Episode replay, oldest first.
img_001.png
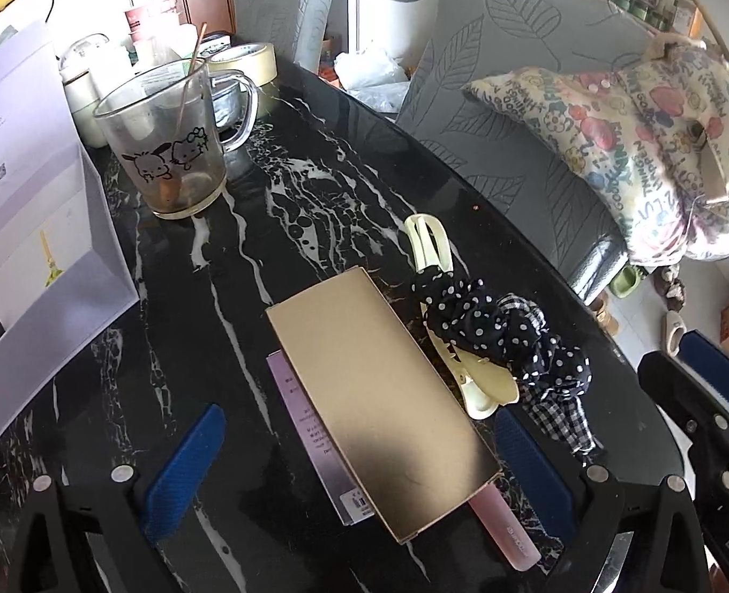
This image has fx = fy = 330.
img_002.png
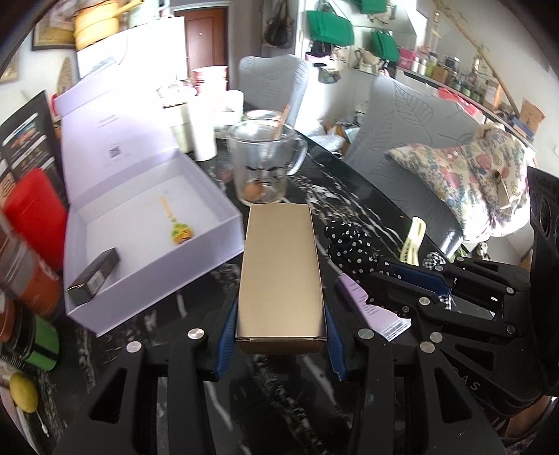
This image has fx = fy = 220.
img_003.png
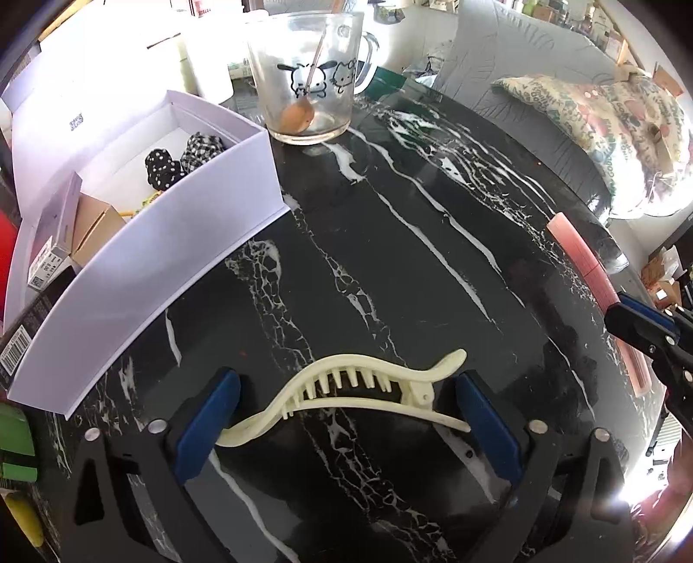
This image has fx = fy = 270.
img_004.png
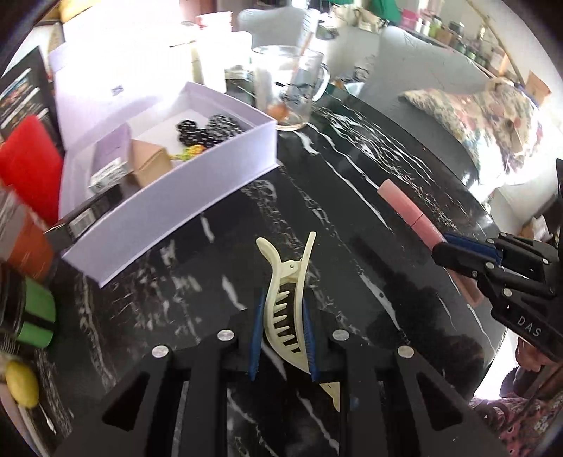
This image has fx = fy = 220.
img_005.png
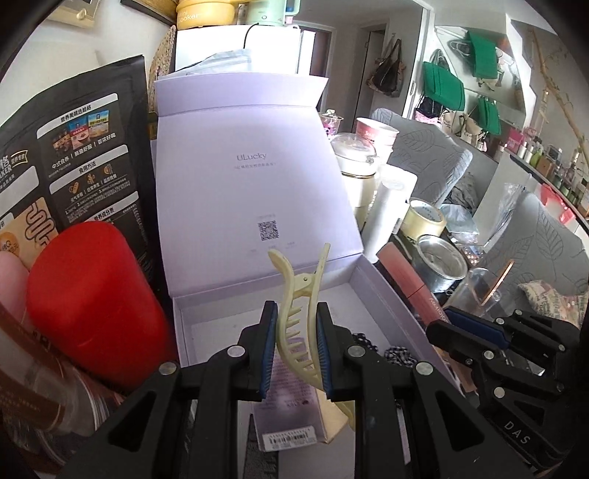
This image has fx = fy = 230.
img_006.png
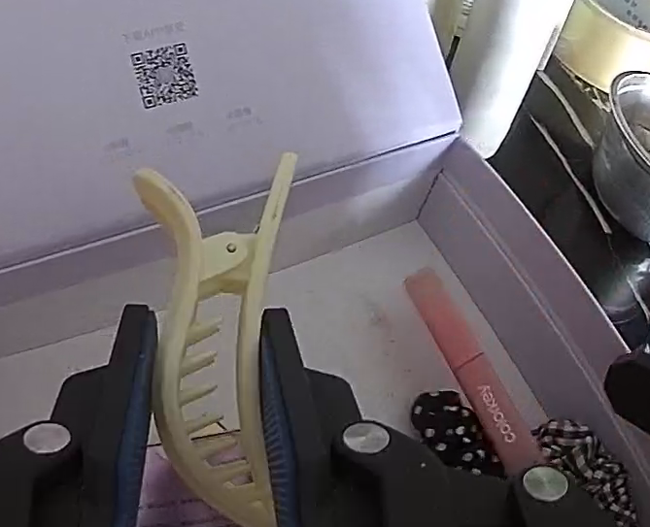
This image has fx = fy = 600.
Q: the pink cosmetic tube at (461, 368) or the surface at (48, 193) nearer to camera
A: The surface at (48, 193).
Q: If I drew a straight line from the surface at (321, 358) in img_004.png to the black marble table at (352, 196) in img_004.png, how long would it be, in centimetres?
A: Estimated: 17.5 centimetres.
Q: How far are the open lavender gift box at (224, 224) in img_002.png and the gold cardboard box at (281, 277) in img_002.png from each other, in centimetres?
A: About 11.5 centimetres apart.
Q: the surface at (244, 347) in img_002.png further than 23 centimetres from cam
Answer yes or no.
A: No.
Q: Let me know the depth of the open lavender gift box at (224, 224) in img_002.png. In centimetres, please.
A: Estimated at 21.0 centimetres.
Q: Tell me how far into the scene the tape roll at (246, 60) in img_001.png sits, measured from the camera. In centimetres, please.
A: Around 32.5 centimetres.
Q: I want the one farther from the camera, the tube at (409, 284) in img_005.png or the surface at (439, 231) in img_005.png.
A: My answer is the surface at (439, 231) in img_005.png.
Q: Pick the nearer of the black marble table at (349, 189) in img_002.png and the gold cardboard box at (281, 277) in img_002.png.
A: Pretty sure it's the gold cardboard box.
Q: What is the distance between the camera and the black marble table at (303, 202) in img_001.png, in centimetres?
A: Roughly 23.5 centimetres.
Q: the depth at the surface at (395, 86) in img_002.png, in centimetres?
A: Maybe 40.6 centimetres.
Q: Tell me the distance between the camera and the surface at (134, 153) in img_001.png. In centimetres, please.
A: I'd estimate 15.9 centimetres.
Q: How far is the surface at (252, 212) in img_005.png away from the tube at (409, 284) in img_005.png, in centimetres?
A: The distance is about 16.4 centimetres.
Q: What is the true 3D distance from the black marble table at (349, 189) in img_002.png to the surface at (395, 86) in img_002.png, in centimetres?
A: Somewhere around 37.5 centimetres.
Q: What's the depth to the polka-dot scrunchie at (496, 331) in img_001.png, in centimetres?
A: It's roughly 13.2 centimetres from the lens.
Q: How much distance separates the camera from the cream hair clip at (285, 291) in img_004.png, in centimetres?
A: That's 11.3 centimetres.
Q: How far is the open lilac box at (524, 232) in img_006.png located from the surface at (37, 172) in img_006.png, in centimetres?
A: Estimated: 17.2 centimetres.
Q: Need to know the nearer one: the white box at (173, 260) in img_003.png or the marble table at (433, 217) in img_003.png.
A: Closer: the white box
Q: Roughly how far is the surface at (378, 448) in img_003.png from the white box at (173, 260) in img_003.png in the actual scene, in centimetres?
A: I'd say 13.3 centimetres.
